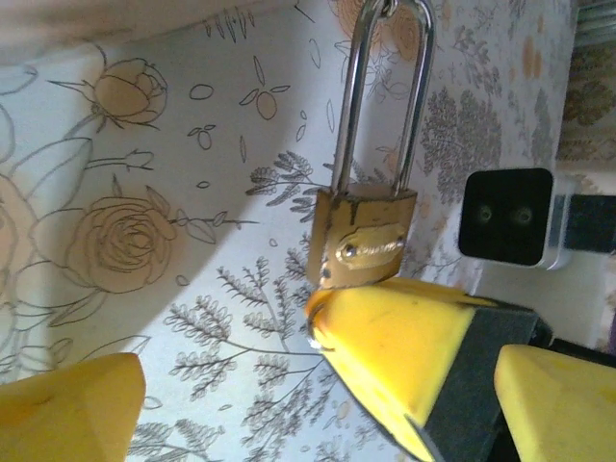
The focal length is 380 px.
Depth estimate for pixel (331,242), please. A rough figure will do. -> About 4 inches.
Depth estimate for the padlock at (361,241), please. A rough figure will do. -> About 4 inches.
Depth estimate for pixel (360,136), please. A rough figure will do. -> About 7 inches.
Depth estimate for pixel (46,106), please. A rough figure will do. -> About 3 inches.
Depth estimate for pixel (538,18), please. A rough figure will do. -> About 15 inches.
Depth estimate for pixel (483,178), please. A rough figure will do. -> About 7 inches.
